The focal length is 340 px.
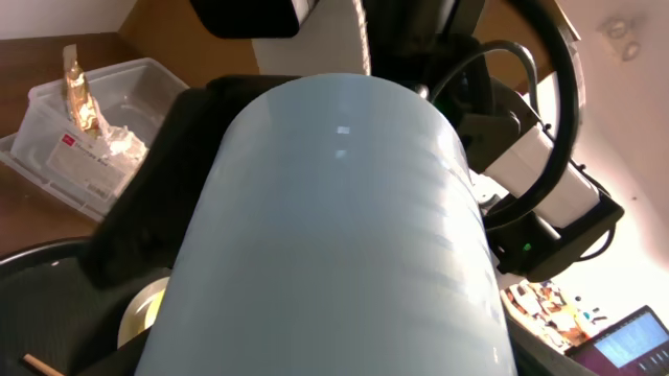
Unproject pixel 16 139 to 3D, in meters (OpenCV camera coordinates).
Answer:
(-0.385, -0.060, 0.405)

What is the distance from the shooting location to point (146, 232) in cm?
11.2

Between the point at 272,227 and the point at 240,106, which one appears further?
the point at 240,106

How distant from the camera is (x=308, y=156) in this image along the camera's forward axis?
0.234 ft

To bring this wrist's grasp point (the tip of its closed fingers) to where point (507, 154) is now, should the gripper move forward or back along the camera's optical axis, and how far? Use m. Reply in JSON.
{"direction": "forward", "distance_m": 0.159}

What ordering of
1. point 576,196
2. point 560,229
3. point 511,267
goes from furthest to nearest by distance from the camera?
point 511,267, point 560,229, point 576,196

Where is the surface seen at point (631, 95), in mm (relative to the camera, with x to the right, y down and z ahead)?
(1982, -627, 2244)

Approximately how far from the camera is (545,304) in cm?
252.1

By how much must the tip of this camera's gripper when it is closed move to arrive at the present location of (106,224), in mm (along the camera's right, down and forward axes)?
(-70, -23, 9)

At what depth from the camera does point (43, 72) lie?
562 millimetres

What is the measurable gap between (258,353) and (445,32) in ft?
0.60

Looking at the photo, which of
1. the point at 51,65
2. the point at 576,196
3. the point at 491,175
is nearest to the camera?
the point at 491,175

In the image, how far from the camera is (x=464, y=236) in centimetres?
7.0

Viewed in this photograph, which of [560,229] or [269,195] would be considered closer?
[269,195]

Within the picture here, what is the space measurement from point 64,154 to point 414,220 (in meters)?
0.49

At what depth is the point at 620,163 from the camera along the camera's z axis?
7.814 feet

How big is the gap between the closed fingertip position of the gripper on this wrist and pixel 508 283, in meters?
0.39

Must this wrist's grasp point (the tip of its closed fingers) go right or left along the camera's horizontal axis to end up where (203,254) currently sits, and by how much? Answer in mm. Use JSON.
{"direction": "left", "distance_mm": 25}

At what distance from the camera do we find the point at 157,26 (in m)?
0.79

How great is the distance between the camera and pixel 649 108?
2249 millimetres

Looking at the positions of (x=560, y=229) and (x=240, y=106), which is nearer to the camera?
(x=240, y=106)

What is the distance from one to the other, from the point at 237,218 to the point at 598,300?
11.366 ft

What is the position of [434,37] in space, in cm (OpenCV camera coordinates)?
(5.1, -7.9, 17.5)

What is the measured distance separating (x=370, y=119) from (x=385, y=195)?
0.072 feet

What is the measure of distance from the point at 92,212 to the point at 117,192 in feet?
0.17

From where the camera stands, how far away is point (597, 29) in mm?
2156

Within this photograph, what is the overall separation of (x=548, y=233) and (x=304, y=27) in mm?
361
